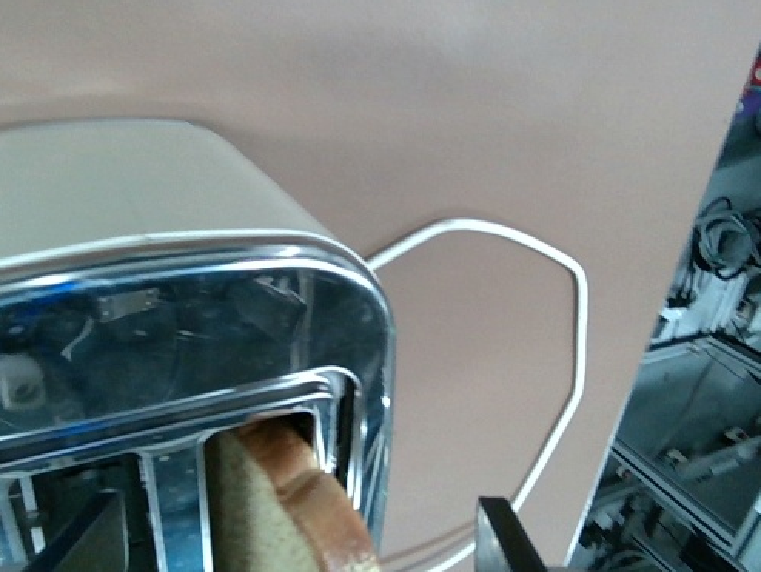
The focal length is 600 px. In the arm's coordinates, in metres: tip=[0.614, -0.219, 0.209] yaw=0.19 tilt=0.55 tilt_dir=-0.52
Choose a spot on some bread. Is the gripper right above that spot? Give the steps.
Bread: at (296, 558)
Spot straight below the gripper: (265, 435)
Error right in the picture ≈ -0.001 m
Error up in the picture ≈ -0.027 m
Picture right, in the arm's axes = (cos(yaw), sin(yaw)) = (cos(0.19), sin(0.19)) = (0.982, 0.189)
Picture up, in the arm's axes = (-sin(yaw), cos(yaw)) = (-0.189, 0.982)
Move = error right · picture right + error up · picture up = -0.001 · (0.982, 0.189) + (-0.027) · (-0.189, 0.982) = (0.004, -0.027) m
Goal = tip + move = (0.614, -0.219) + (0.004, -0.027) = (0.618, -0.246) m
Length of the move = √(0.004² + (-0.027)²) = 0.027 m
Lined up (within 0.02 m)? 0.027 ≥ 0.02, so no
